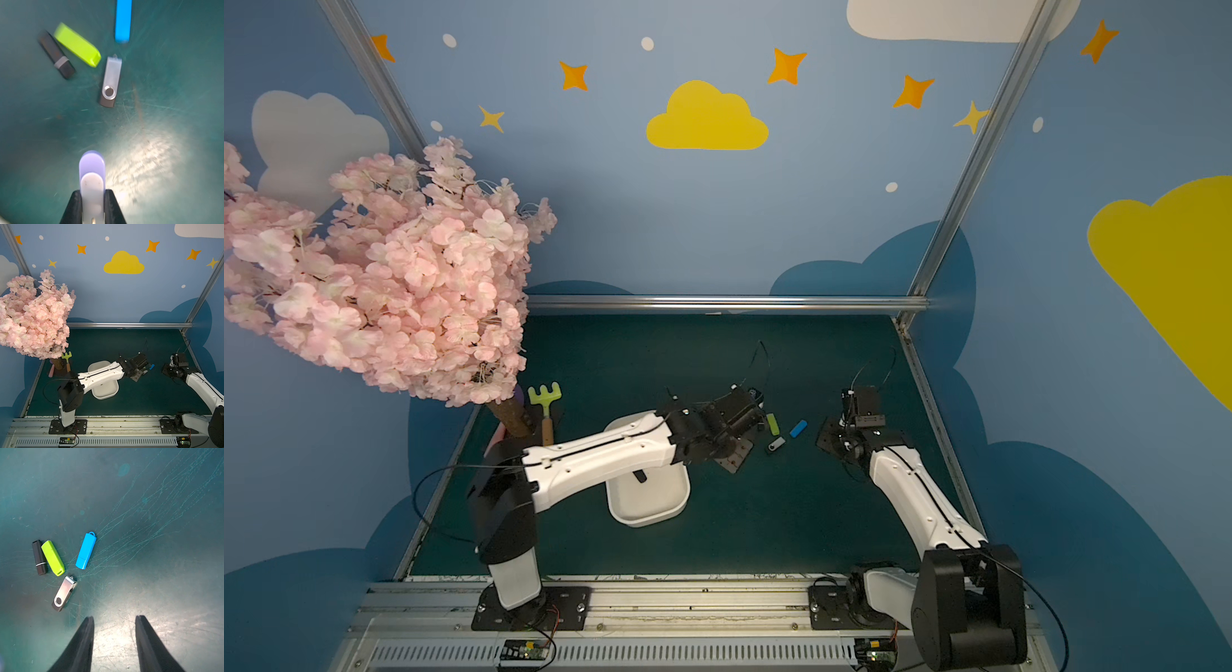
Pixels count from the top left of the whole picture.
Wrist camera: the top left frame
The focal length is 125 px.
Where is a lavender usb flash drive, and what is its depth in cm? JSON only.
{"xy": [91, 164], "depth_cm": 8.2}
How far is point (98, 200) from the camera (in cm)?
8.1
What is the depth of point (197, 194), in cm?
15.7
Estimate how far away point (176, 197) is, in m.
0.16
